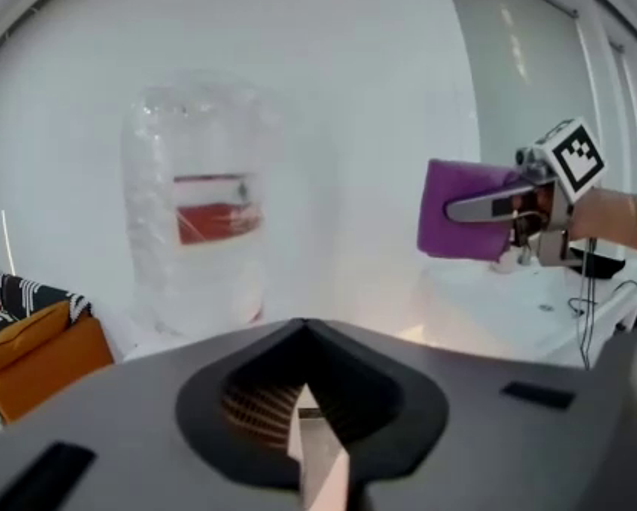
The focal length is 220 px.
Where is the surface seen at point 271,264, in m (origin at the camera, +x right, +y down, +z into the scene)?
(-0.177, 0.036, 0.847)

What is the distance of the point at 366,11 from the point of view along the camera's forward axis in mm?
563

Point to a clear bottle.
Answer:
(204, 207)

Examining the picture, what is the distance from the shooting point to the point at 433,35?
599 mm

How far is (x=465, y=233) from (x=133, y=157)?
492 mm

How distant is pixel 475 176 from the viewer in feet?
0.754

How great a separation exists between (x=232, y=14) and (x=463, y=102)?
1.029m

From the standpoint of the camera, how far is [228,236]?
0.342m

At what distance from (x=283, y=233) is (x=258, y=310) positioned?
41.6 centimetres

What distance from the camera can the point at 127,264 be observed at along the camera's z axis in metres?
0.847

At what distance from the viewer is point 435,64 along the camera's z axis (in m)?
0.643

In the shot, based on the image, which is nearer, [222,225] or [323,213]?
[222,225]

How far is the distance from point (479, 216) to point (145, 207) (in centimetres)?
45.4

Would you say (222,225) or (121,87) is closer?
(222,225)

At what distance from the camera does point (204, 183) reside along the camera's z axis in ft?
0.990

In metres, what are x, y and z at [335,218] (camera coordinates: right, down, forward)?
(0.063, -0.134, 0.804)

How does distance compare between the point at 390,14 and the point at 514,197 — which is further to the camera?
the point at 390,14

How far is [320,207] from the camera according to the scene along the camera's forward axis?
2.594ft
